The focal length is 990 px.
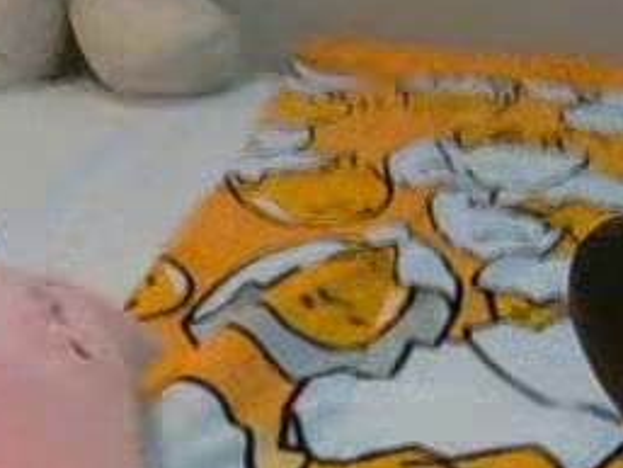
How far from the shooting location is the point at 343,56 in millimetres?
1252

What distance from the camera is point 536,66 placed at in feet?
3.987

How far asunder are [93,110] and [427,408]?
650 millimetres

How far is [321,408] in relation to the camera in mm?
547

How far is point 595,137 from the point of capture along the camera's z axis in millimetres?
1005

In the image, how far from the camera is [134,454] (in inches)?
12.76

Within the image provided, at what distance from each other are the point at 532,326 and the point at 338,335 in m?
0.126

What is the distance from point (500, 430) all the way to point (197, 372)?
0.162 meters

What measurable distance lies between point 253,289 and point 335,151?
0.303 meters

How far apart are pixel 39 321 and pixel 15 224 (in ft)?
1.472

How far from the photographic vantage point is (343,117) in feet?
3.442

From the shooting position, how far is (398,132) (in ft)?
3.284

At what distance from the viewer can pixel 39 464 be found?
26.3 cm

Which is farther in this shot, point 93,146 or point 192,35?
point 192,35

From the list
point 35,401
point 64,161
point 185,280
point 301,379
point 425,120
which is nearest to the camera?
point 35,401

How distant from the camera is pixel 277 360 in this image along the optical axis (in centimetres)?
57.5

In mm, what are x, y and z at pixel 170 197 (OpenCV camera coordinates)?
(-121, -31, 840)

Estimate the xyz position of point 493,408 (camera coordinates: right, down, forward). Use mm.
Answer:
(97, 94, 559)

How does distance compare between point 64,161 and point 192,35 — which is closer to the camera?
point 64,161

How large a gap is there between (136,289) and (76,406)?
0.360m

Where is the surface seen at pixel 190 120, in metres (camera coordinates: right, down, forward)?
(-0.131, -0.122, 1.053)

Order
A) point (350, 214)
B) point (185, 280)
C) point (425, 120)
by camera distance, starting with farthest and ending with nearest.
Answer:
1. point (425, 120)
2. point (350, 214)
3. point (185, 280)

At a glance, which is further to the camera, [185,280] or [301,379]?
[185,280]
